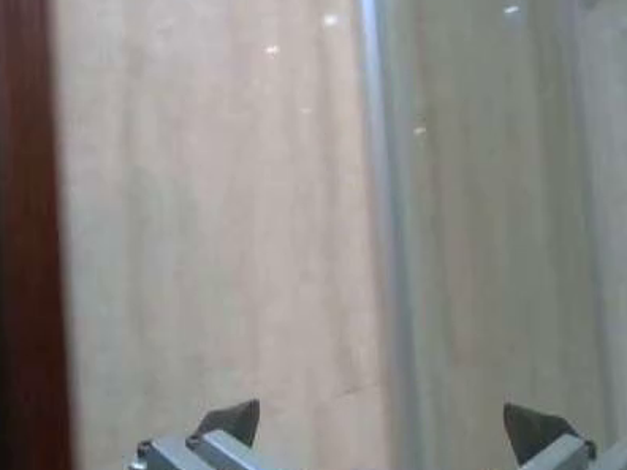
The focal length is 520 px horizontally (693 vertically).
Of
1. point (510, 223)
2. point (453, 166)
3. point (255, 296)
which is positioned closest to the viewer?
point (255, 296)

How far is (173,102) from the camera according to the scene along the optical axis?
2.576 feet

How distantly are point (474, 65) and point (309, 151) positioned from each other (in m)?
0.422

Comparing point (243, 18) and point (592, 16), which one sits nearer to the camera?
point (243, 18)

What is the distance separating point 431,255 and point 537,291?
0.342 metres

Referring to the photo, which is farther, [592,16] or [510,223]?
[592,16]

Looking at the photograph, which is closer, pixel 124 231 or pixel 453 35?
pixel 124 231

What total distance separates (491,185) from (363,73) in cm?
33.7

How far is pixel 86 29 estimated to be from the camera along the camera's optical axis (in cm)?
74.2

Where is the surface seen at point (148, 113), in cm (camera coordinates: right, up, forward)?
(-23.6, 13.1, 76.6)

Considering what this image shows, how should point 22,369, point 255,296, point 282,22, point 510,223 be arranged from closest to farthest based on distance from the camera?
point 22,369 < point 255,296 < point 282,22 < point 510,223

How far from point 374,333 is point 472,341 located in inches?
8.79

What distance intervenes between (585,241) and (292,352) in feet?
2.801

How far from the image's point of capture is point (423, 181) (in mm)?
952

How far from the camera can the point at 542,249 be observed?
1.154 meters

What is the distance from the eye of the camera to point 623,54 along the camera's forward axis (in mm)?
1314

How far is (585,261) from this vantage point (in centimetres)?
124.9

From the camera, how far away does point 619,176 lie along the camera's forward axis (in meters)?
1.311

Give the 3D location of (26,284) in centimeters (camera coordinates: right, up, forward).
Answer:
(-36.0, -4.6, 67.8)

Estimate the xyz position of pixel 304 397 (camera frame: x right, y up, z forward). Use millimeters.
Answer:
(-13, -193, 820)

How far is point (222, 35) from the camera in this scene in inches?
32.81

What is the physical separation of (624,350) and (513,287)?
47.0 cm

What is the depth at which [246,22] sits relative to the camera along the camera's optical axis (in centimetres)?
85.6
